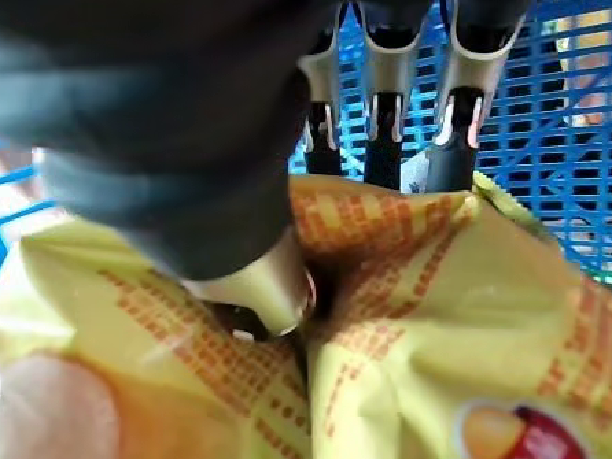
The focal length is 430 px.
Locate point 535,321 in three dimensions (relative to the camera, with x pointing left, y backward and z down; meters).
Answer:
(-0.049, -0.090, 0.020)

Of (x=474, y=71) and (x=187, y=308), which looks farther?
(x=474, y=71)

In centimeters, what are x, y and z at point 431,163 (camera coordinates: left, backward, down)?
(-4.2, -14.5, -2.2)

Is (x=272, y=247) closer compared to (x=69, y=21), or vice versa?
(x=69, y=21)

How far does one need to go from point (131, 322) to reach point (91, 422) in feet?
0.06

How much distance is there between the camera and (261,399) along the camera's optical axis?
0.295ft

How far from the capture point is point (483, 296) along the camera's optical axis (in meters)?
0.09

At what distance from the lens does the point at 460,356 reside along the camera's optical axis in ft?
0.27

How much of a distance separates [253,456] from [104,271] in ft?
0.15

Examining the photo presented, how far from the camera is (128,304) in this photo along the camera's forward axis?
8.7 cm

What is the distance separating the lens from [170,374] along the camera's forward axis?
0.08 m

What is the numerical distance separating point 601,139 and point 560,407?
0.26 m

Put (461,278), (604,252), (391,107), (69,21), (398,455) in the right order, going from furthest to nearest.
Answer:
(604,252) → (391,107) → (461,278) → (398,455) → (69,21)

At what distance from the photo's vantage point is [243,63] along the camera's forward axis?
5.4 cm

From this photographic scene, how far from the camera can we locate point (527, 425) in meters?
0.07

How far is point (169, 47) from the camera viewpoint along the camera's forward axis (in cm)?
4.7

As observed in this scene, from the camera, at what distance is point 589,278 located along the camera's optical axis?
4.02 inches

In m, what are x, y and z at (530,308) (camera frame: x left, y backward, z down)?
(-0.048, -0.092, 0.017)

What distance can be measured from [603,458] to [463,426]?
0.02 m

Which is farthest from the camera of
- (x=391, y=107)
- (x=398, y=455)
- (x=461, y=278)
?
(x=391, y=107)

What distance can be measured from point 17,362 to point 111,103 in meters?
0.06

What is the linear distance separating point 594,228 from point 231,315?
298 mm

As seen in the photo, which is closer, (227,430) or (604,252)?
(227,430)
